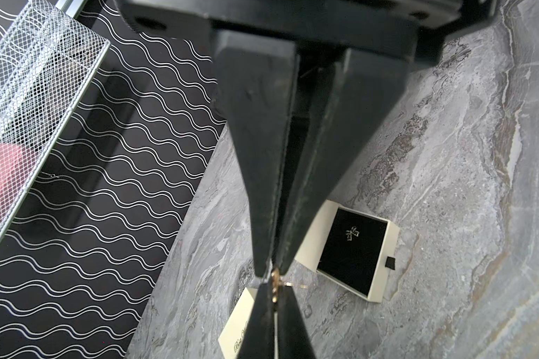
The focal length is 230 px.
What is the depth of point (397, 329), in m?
0.220
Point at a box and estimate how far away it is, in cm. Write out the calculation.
Pixel: (347, 249)
Endpoints: (336, 282), (369, 214)
Size in pixels = sqrt((369 - 336)^2 + (282 - 214)^2) = 76 px
Physical size ≈ 7.5 cm
Depth = focal length * physical size / size in pixels = 230 * 7.5 / 76 = 22.7 cm
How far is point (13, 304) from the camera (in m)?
0.471
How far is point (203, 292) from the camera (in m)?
0.451
